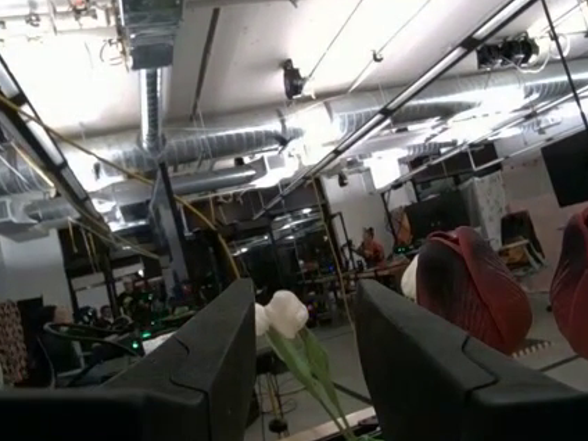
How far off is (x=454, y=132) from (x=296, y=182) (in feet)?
6.62

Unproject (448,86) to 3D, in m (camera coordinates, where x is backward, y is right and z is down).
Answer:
(-4.992, 1.672, -1.453)

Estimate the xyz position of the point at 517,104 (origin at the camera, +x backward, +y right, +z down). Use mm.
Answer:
(-5355, 2583, -1340)

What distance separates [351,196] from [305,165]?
68.7 centimetres

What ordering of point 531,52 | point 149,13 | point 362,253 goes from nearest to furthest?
point 149,13, point 531,52, point 362,253

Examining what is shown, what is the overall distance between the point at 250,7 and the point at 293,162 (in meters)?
2.49

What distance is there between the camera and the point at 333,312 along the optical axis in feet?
17.96

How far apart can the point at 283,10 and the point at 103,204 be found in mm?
3103

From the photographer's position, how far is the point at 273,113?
482.1cm

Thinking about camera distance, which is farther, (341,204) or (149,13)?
(341,204)

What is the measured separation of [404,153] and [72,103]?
12.407 feet

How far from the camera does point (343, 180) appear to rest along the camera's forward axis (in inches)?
225.93

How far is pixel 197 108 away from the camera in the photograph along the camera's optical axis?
4.46 metres

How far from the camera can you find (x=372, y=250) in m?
5.54

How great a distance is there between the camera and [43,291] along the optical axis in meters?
4.77

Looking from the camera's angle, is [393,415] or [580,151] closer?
[393,415]

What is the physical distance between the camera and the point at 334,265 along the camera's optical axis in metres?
5.57

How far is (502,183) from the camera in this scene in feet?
16.85

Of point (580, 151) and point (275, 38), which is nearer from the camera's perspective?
point (580, 151)

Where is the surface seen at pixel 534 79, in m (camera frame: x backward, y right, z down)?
(-5.092, 2.636, -1.547)

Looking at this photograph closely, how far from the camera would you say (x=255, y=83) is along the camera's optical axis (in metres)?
4.32

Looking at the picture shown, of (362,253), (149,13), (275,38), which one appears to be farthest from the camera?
(362,253)

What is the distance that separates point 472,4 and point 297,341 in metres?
4.43
